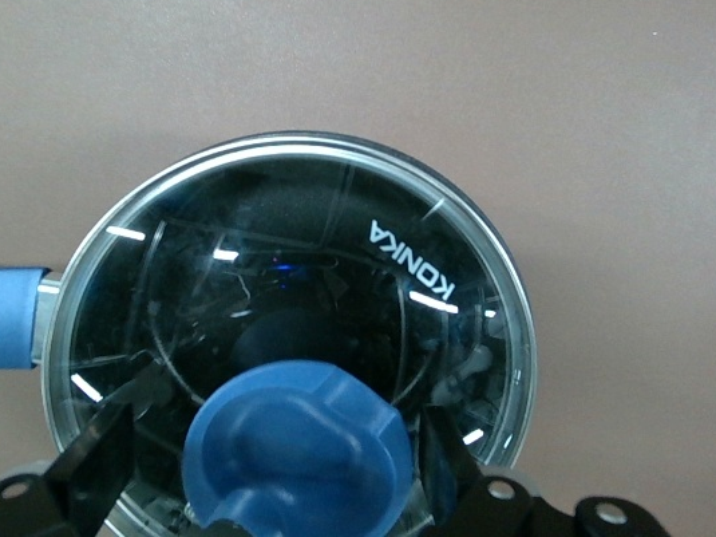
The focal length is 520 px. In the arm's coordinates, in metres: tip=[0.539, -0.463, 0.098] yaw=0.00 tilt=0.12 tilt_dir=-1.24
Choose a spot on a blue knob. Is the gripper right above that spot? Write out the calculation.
Blue knob: pixel (297, 445)
Where the gripper would land: (278, 417)
Offset right in the picture ≈ 0.006 m
Offset up in the picture ≈ 0.011 m (measured parallel to the ground, though from here the point appears below the landing spot)
Picture right, in the arm's axes = (cos(yaw), sin(yaw)) = (cos(0.00), sin(0.00)) = (1.000, 0.000)
Picture up, in the arm's axes = (-sin(yaw), cos(yaw)) = (0.000, 1.000)
Move = offset right · picture right + offset up · picture up = 0.006 · (1.000, 0.000) + 0.011 · (0.000, 1.000) = (0.006, 0.011) m
New position = tip + move = (0.539, -0.463) + (0.006, 0.011) = (0.545, -0.452) m
Length of the move = √(0.006² + 0.011²) = 0.013 m
Lined up (within 0.02 m)? 0.013 < 0.02, so yes
